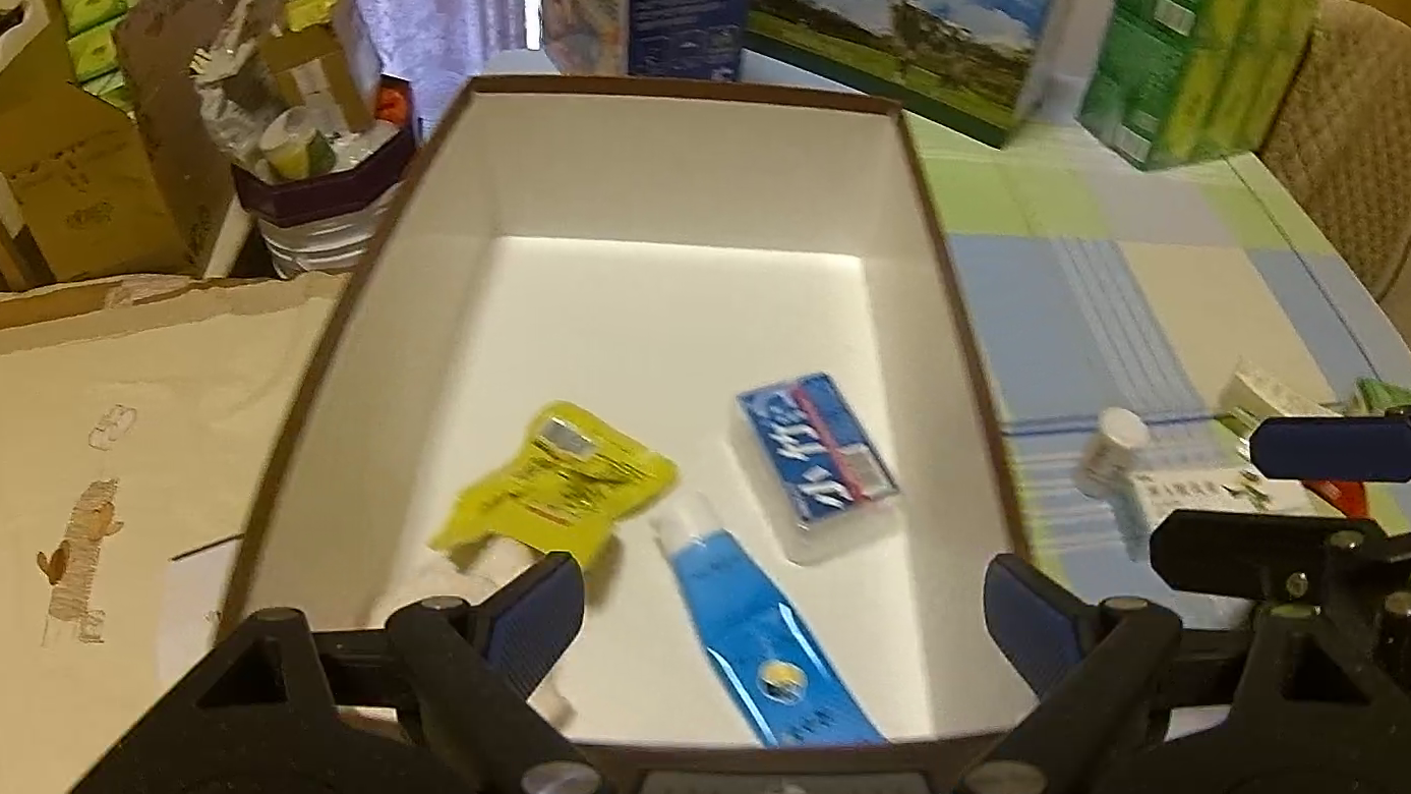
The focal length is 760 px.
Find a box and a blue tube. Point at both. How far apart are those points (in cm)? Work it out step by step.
Box: at (924, 225), depth ≈ 33.7 cm
Blue tube: at (760, 642), depth ≈ 29.8 cm
Offset in the image plane ≈ 19.2 cm
Depth offset = 33.7 - 29.8 = 3.9 cm
Total distance = √(offset in the image plane² + depth offset²) = √(19.2² + 3.9²) = 19.6 cm
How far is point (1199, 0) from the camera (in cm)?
50.2
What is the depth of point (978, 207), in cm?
54.9
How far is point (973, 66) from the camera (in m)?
0.57
